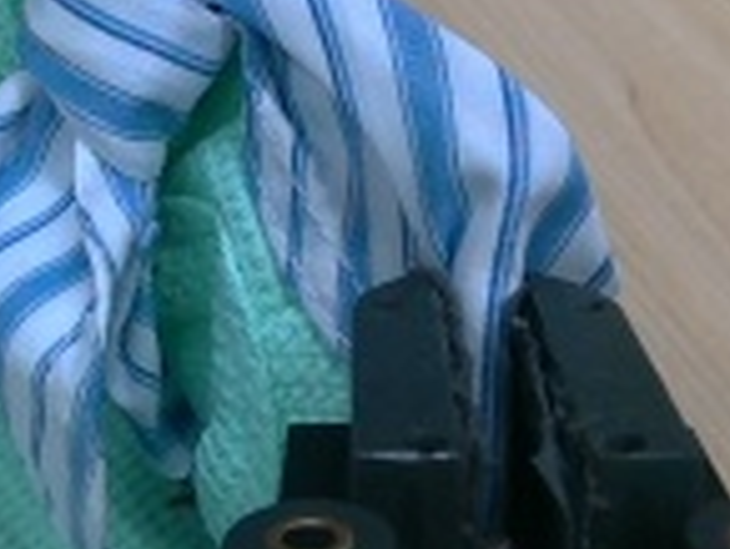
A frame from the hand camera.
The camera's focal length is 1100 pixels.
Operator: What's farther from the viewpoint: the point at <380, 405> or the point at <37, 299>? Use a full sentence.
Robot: Looking at the point at <380, 405> and the point at <37, 299>, the one further back is the point at <37, 299>.
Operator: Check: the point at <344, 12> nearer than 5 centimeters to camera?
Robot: No
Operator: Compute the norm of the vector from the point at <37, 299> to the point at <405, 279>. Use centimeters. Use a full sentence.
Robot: The real-world distance between the point at <37, 299> and the point at <405, 279> is approximately 3.3 centimeters.
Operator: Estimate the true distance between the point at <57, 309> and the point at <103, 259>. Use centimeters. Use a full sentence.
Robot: In the real scene, the point at <57, 309> and the point at <103, 259> are separated by 0.6 centimeters, point to point.
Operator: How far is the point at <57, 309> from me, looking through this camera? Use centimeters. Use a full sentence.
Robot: Along the camera's viewing axis, the point at <57, 309> is 9.6 centimeters out.
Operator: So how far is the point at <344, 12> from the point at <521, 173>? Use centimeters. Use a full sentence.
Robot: The real-world distance between the point at <344, 12> and the point at <521, 173> is approximately 2.0 centimeters.
